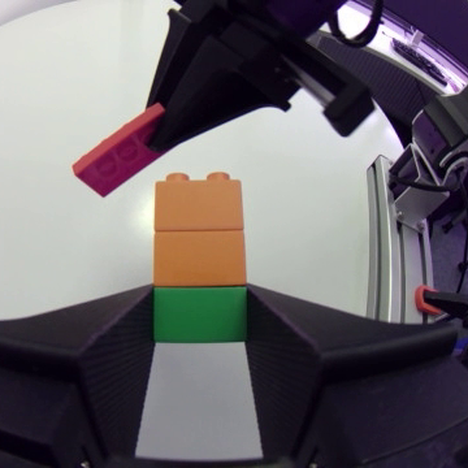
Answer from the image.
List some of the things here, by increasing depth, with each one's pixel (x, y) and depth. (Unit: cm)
1. orange toy block: [181, 258], 10.2 cm
2. orange toy block: [181, 203], 10.8 cm
3. black keyboard: [403, 50], 92.3 cm

